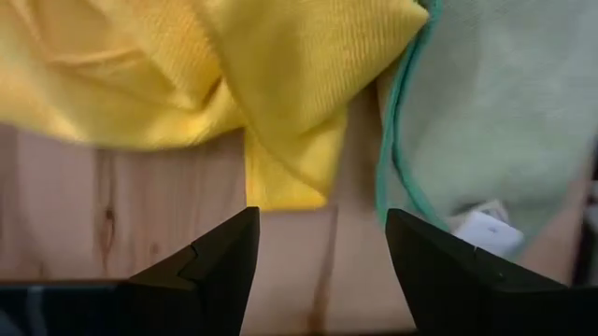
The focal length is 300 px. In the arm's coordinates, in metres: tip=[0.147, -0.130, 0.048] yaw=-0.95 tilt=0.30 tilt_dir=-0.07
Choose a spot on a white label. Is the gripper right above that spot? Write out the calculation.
White label: pixel (481, 229)
Where the gripper would land: (302, 197)
Error right in the picture ~ 0.106 m
Error up in the picture ~ -0.023 m
Picture right, in the arm's axes = (cos(yaw), sin(yaw)) = (cos(-0.95), sin(-0.95)) = (0.582, -0.813)
Picture up, in the arm's axes = (-sin(yaw), cos(yaw)) = (0.813, 0.582)
Move = error right * picture right + error up * picture up = 0.106 * (0.582, -0.813) + (-0.023) * (0.813, 0.582) = (0.043, -0.100) m
Target = tip + move = (0.147, -0.130) + (0.043, -0.100) = (0.190, -0.230) m
Length of the move = sqrt(0.043**2 + (-0.100)**2) = 0.109 m
Lined up (within 0.02 m)? 0.109 >= 0.02, so no
